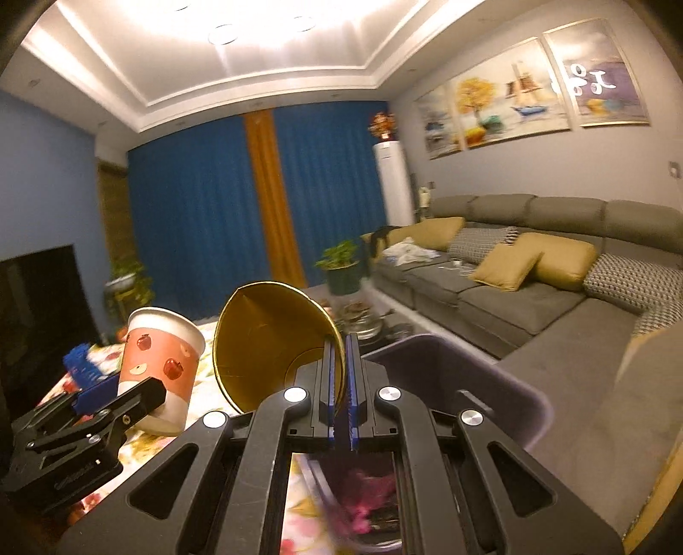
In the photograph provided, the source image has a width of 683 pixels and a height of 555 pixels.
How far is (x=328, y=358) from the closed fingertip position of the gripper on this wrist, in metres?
0.026

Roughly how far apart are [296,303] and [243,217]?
10.315 feet

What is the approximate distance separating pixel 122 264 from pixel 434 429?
3083 mm

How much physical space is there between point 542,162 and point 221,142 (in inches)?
132.63

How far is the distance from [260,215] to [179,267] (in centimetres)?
120.5

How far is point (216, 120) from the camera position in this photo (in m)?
2.634

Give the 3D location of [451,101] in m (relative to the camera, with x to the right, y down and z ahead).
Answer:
(1.163, -1.833, 2.079)

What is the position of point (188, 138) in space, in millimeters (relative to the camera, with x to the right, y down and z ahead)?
(-1891, -1772, 2576)

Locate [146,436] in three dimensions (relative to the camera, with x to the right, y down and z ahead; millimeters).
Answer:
(-297, 243, 271)

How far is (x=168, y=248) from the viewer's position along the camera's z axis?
108.60 inches

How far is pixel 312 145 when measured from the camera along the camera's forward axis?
3.027 meters

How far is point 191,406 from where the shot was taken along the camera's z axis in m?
0.351

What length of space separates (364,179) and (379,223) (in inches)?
24.18

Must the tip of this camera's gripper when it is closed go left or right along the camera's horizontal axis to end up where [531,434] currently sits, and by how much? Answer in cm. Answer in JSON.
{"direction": "right", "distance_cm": 17.8}

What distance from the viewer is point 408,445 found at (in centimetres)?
5.6

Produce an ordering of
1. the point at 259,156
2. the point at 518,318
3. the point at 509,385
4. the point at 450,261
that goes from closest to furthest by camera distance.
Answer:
1. the point at 509,385
2. the point at 518,318
3. the point at 450,261
4. the point at 259,156

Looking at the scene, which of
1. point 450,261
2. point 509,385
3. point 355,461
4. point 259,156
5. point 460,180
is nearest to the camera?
point 509,385

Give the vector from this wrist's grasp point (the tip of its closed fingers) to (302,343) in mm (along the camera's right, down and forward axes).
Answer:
(-21, -1, 15)

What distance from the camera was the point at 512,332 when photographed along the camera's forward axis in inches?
41.78

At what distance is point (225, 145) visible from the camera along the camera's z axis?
107.97 inches

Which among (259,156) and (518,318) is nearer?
(518,318)

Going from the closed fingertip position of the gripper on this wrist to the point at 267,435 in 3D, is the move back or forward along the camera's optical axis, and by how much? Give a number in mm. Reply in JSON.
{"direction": "back", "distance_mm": 68}

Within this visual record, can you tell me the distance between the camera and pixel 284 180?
302.5 centimetres

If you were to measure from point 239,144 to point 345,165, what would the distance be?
138.4 centimetres

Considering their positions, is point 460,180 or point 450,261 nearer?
point 450,261

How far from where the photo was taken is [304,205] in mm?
3144
